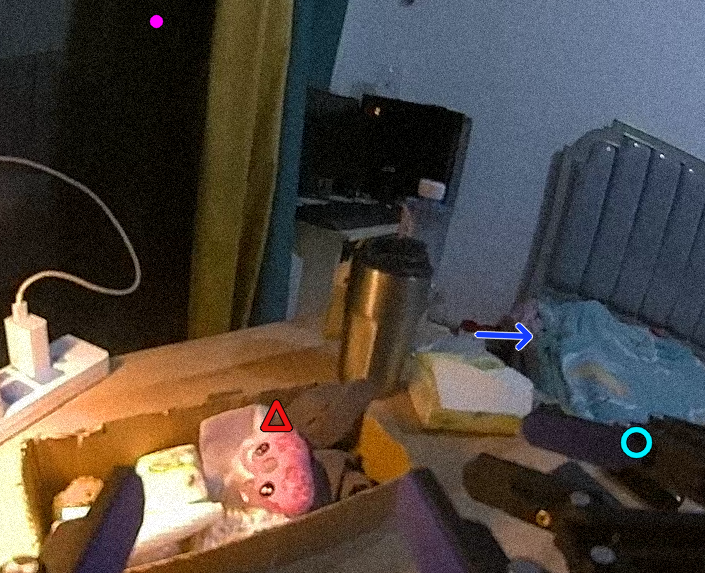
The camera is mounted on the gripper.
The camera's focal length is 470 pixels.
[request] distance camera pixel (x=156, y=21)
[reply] 37.5 inches
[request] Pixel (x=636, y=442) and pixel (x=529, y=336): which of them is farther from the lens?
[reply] pixel (x=529, y=336)
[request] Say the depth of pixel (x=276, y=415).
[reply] 14.9 inches
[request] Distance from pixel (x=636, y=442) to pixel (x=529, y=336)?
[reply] 63.2 inches
